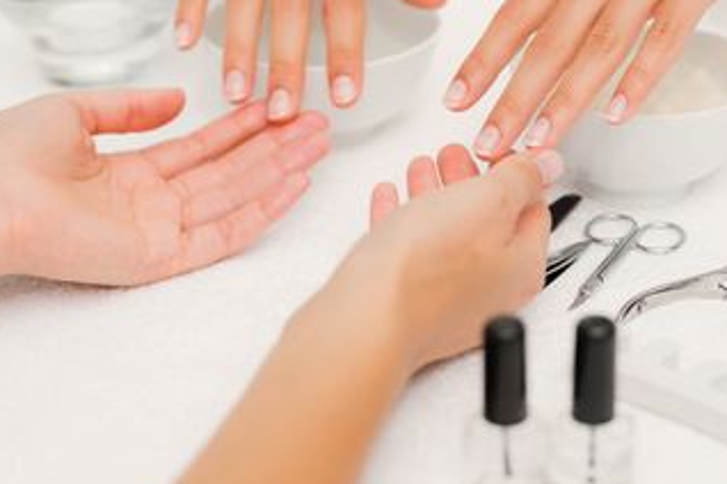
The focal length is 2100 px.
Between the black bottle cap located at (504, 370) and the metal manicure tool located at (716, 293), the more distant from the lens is the metal manicure tool.
